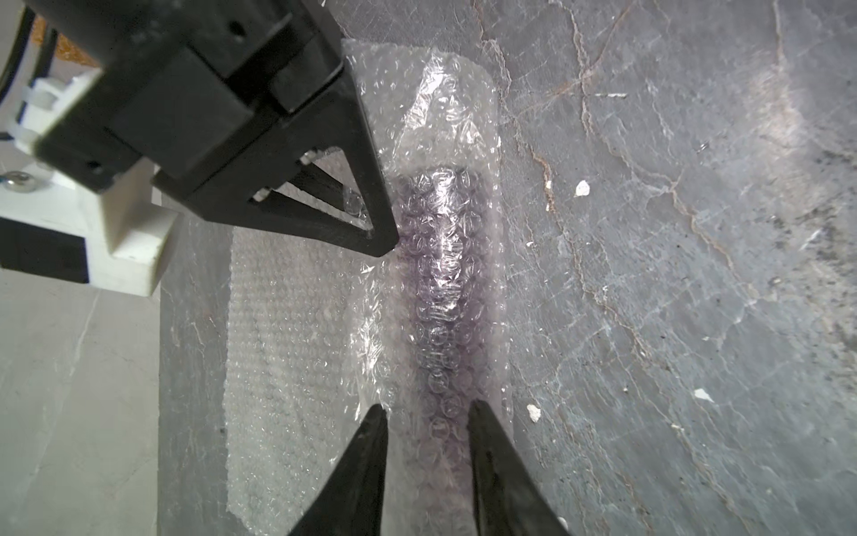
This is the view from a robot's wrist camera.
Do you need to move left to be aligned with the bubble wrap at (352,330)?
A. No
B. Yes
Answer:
B
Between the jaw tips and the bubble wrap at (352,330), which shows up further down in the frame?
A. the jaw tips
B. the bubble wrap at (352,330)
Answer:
A
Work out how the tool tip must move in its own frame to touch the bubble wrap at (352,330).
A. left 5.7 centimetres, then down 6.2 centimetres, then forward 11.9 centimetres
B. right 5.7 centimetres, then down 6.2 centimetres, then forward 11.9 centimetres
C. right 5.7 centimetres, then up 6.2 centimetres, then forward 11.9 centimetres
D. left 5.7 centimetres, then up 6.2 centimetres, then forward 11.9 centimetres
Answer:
A
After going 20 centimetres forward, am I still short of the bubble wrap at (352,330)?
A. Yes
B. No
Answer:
B
